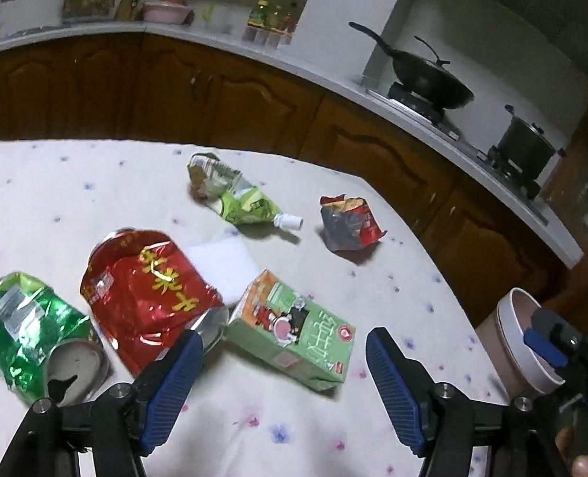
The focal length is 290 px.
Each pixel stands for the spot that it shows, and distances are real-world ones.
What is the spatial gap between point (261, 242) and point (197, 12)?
1.76 m

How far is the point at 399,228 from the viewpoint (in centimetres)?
42.5

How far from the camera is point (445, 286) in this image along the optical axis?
0.36 meters

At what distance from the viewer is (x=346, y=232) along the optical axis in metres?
0.32

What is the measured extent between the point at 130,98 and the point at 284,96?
31.32 inches

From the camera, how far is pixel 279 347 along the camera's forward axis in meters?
0.18

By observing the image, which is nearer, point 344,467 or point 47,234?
point 344,467

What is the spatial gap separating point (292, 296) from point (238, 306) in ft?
0.13

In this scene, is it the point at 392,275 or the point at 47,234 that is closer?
the point at 47,234

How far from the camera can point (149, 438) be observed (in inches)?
2.29

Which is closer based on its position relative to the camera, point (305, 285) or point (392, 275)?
point (305, 285)

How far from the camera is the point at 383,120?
0.76 meters

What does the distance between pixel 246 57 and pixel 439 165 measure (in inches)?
27.43

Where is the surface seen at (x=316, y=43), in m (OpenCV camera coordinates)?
(0.096, -0.787, 0.997)

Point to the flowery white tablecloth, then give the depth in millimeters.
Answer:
[57, 192], 238 millimeters

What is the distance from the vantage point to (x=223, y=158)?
403mm

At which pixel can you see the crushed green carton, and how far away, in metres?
(296, 332), 0.189 metres

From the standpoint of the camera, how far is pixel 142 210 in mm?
267

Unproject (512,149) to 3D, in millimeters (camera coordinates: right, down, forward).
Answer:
(775, -329, 799)
